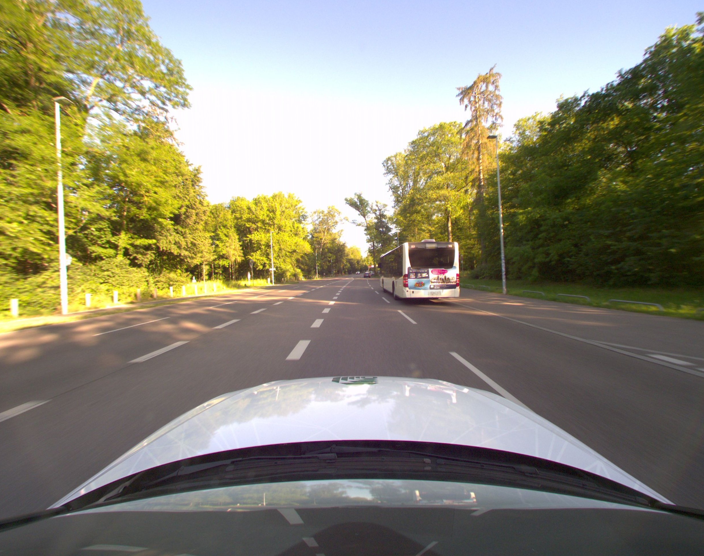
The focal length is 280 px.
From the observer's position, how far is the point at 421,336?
6612mm

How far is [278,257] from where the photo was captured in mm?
48039

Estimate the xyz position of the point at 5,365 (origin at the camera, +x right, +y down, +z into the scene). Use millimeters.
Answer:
(-6164, 1539, 4950)

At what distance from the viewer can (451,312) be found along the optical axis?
10.3m

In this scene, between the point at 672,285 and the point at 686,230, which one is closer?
the point at 686,230

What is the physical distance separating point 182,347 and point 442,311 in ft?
27.6

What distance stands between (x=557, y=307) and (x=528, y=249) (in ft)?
33.0

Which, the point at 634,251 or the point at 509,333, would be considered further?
the point at 634,251

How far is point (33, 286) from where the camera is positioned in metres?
12.9

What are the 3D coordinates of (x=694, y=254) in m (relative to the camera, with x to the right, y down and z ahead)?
(15.37, -1.06, 12.49)

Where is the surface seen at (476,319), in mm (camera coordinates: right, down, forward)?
(3855, 1276, 8704)

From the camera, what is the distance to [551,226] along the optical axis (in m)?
20.9

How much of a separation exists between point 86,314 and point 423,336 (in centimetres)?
1463

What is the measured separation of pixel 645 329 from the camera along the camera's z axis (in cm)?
689

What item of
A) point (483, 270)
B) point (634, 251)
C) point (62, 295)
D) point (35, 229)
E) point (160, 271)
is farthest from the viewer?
point (483, 270)

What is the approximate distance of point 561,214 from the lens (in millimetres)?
19035

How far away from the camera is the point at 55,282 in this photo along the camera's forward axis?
540 inches

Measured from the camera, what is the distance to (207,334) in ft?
23.6

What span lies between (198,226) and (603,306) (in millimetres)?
34400

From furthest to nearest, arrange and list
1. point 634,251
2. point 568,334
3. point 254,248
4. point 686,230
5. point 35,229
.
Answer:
point 254,248
point 634,251
point 35,229
point 686,230
point 568,334

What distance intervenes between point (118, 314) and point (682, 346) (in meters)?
17.1

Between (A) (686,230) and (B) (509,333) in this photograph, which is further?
(A) (686,230)

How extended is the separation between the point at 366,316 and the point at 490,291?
1369 cm
